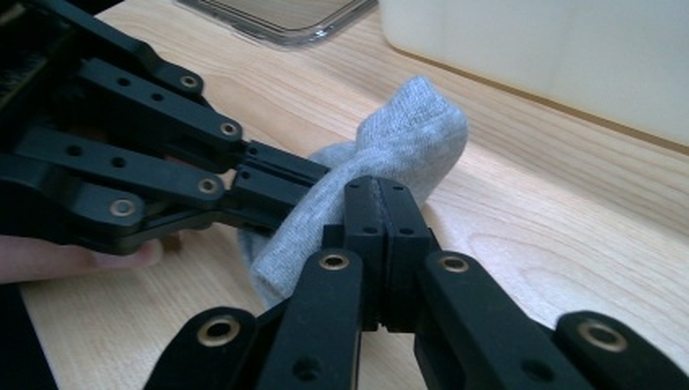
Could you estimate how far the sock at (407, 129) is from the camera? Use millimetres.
The camera is 93 mm from the sock at (407, 129).
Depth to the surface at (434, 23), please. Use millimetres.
I'd estimate 180 mm.
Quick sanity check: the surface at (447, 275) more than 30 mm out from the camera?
Yes
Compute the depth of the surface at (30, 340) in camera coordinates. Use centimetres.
Estimated at 13.9 cm.
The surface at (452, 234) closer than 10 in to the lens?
Yes
